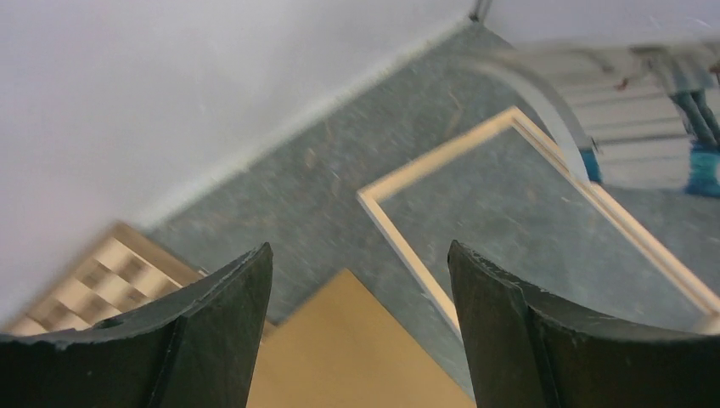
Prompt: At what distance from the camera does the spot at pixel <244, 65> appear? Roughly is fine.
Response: I'd say 0.47 m.

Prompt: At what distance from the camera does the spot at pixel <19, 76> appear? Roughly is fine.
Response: I'd say 0.31 m.

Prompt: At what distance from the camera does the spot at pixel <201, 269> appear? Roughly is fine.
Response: I'd say 0.50 m.

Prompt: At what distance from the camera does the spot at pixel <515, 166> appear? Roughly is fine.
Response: I'd say 0.62 m.

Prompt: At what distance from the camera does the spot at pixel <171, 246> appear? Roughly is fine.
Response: I'd say 0.51 m.

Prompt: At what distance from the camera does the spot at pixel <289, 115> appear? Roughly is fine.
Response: I'd say 0.61 m.

